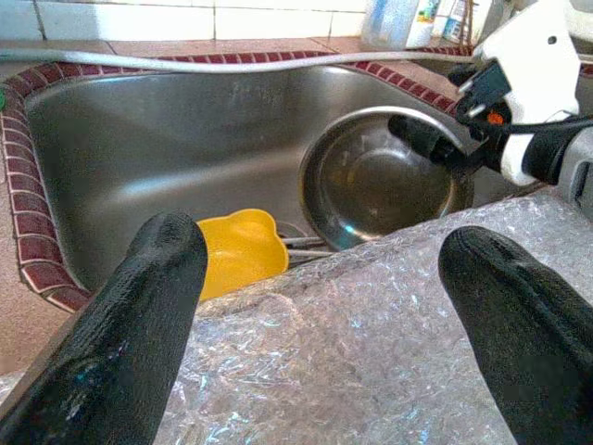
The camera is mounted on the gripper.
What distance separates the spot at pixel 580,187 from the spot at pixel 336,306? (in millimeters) Looks like 178 mm.
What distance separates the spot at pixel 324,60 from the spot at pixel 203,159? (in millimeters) Looks like 203 mm.
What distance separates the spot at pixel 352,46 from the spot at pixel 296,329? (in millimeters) Looks like 527 mm.
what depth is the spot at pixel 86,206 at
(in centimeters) I'd say 37.1 cm.
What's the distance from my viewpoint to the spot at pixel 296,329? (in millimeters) Its depth is about 138 mm.
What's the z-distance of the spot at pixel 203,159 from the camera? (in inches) It's 18.5 in away.
